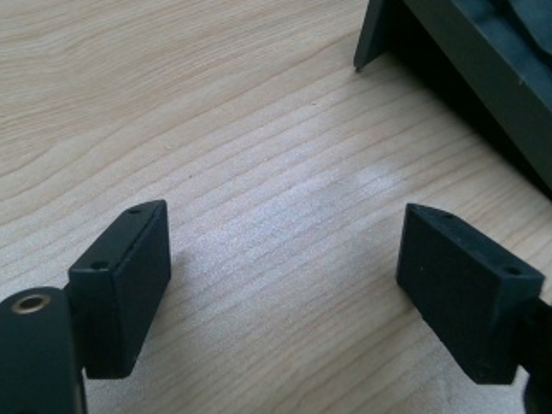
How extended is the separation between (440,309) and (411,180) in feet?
0.185

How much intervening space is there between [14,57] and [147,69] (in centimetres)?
5.5

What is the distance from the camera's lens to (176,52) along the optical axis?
149mm

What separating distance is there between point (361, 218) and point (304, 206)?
18 millimetres

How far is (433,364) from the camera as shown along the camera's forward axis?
9.7 centimetres

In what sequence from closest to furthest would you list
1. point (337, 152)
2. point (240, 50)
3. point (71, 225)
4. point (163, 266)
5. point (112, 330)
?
point (112, 330) → point (163, 266) → point (71, 225) → point (337, 152) → point (240, 50)

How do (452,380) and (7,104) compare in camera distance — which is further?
(7,104)

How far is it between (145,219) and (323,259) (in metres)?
0.053

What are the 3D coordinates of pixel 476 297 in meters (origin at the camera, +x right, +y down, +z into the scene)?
(0.035, 0.016, 0.068)

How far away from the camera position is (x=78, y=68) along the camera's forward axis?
0.141 meters

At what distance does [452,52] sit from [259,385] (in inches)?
4.40

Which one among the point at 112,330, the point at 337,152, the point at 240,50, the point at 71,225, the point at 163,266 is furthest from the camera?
the point at 240,50

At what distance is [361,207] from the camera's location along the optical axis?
0.390 feet

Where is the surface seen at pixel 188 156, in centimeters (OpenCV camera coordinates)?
(-2.9, -1.7, 12.4)

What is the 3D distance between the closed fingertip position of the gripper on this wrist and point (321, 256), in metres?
0.014

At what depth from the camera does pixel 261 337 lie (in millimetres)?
97

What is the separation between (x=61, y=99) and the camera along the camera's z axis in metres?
0.132

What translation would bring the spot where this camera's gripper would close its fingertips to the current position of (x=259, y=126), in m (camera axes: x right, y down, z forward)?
(-0.008, -0.035, 0.019)

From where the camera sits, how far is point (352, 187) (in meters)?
0.123

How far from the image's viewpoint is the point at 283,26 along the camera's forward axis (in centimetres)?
16.1

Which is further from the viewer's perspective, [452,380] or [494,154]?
[494,154]

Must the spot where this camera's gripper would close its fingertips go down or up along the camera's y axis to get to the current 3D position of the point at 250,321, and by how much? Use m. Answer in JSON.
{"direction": "down", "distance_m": 0.024}

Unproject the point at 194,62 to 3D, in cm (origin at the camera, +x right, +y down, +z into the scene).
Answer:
(-3.3, -5.7, 14.6)

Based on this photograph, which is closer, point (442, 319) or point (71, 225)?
point (442, 319)

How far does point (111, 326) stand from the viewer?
0.064 metres

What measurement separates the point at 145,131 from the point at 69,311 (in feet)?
0.263

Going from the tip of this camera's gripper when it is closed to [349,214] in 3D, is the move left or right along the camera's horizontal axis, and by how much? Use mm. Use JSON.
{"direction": "right", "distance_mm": 21}
